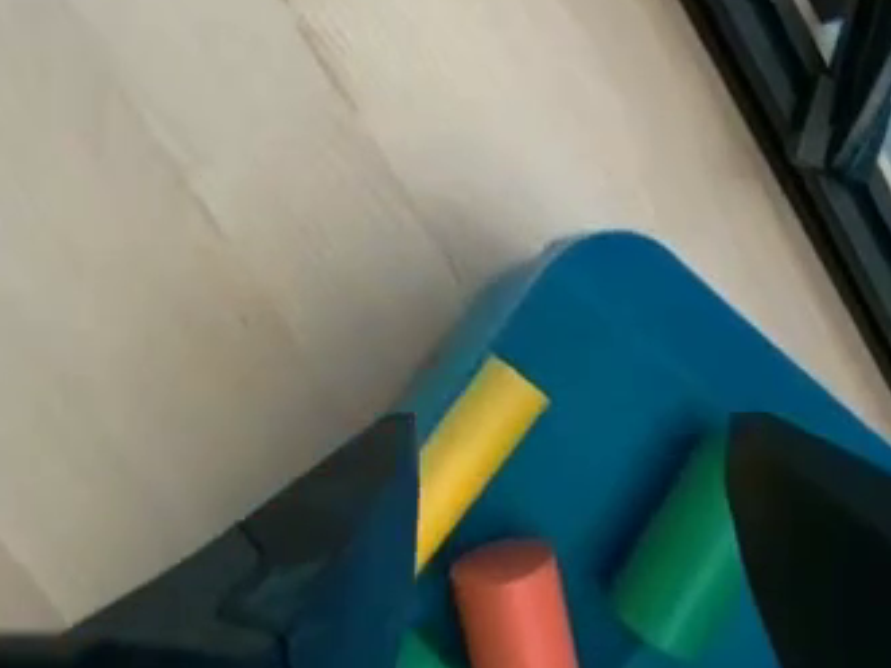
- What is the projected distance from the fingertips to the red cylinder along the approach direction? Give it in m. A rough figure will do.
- 0.09 metres
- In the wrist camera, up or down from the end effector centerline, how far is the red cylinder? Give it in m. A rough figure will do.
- 0.11 metres down
